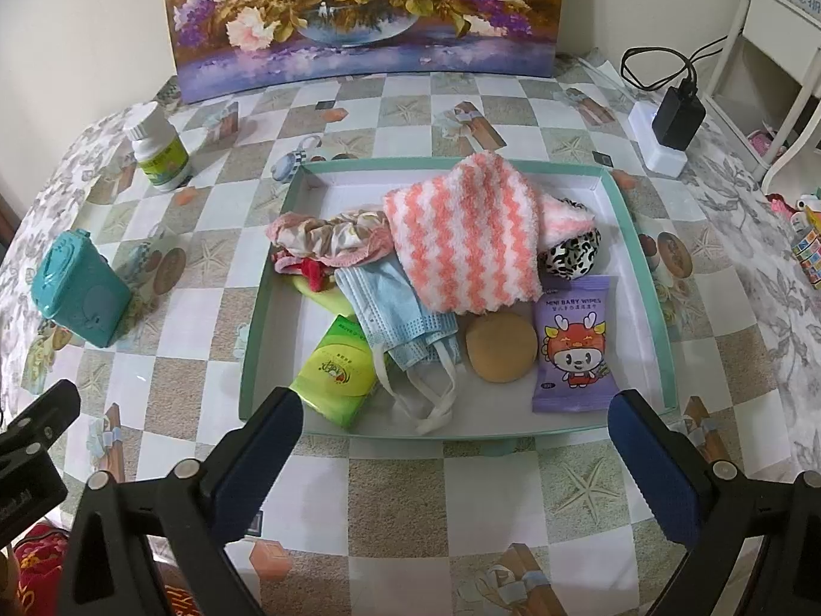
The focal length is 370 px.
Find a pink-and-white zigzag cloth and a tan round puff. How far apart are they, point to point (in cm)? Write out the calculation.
Pink-and-white zigzag cloth: pixel (469, 243), depth ≈ 23.6 cm
Tan round puff: pixel (502, 347), depth ≈ 24.6 cm
Offset across the image ≈ 7.3 cm
Depth offset = 24.6 - 23.6 = 1.0 cm
Distance = √(offset across the image² + depth offset²) = √(7.3² + 1.0²) = 7.4 cm
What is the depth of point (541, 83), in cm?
46.4
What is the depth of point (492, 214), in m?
0.240
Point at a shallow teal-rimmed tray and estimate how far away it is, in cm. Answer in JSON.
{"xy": [631, 251], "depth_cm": 28.9}
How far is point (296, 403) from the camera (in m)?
0.099
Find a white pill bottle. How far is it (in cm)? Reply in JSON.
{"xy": [159, 147], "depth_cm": 29.2}
